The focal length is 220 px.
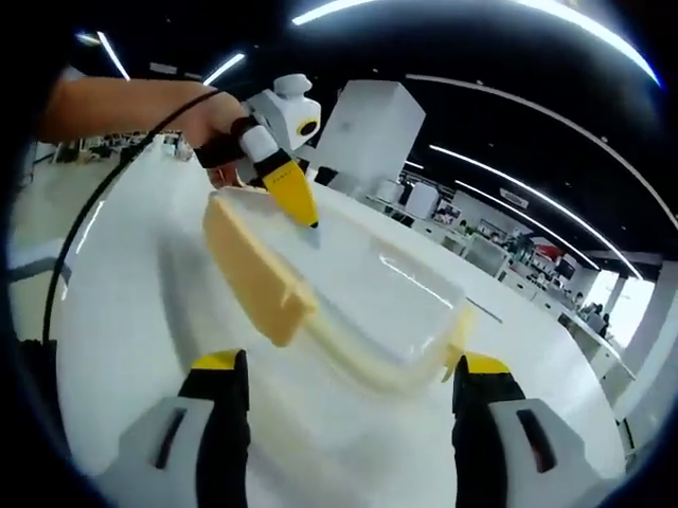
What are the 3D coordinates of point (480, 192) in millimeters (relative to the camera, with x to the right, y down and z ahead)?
(3533, -1811, 5192)

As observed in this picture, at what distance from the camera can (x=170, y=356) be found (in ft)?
0.302

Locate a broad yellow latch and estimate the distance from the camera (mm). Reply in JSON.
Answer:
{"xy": [260, 275], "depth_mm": 85}

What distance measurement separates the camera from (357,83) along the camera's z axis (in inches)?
112.12

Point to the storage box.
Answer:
(360,286)

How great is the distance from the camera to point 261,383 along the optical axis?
112 mm

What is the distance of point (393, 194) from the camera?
274.7 centimetres

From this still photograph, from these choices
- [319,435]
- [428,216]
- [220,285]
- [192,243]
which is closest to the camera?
[319,435]

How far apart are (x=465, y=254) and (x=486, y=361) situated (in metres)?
2.225

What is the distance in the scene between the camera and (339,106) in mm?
3069

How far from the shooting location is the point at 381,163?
3073mm

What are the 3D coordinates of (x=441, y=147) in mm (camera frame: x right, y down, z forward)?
(2045, -2509, 4334)

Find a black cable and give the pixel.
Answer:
(70,240)

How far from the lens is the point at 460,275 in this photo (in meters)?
0.616

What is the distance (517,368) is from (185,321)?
0.390 metres

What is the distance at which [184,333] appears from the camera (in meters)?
0.113

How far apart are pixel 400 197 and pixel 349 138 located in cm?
118.2

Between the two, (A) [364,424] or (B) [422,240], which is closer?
(A) [364,424]

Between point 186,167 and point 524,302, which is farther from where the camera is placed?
point 524,302

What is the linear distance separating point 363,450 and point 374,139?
10.433 ft
